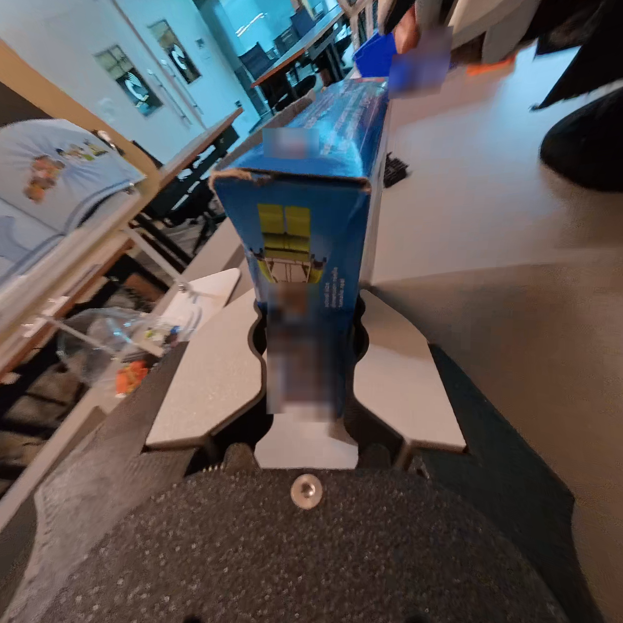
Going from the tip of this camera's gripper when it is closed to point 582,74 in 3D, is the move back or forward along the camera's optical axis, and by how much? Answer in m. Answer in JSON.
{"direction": "forward", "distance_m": 0.053}

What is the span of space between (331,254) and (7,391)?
1.768 metres

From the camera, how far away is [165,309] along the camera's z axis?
492 mm

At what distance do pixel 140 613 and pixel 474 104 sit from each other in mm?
550

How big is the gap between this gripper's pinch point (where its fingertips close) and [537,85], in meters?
0.441

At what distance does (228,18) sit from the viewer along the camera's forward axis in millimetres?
4585

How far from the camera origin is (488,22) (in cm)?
10.3

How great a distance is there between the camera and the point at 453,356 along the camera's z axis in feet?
0.611

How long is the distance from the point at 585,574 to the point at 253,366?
0.163 metres

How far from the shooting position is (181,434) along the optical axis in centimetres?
6.2

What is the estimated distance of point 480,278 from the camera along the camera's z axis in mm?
212

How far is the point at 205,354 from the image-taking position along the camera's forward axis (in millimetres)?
85

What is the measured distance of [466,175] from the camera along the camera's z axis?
0.296 metres

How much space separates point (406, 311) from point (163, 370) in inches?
7.72

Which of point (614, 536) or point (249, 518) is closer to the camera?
point (249, 518)

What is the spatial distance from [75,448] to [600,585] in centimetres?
51.7

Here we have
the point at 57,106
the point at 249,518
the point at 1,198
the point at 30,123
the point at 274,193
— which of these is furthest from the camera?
the point at 57,106

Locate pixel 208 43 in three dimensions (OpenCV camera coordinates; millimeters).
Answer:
(-1892, -4929, 4816)

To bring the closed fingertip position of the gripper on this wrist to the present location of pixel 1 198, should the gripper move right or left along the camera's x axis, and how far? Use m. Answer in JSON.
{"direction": "left", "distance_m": 0.312}

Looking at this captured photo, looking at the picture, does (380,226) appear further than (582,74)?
Yes

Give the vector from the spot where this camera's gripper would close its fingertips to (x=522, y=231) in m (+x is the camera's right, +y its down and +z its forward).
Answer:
(0.177, -0.058, 0.075)

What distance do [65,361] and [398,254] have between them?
0.414 meters

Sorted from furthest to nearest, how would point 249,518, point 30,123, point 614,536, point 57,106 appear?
point 57,106 > point 30,123 > point 614,536 > point 249,518

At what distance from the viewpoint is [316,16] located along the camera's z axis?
4.158 metres

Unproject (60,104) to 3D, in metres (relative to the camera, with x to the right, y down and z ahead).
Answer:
(-0.310, -0.256, 0.323)

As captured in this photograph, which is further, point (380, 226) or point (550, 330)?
point (380, 226)

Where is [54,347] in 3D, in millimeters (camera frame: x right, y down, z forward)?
(-1263, 176, 1282)
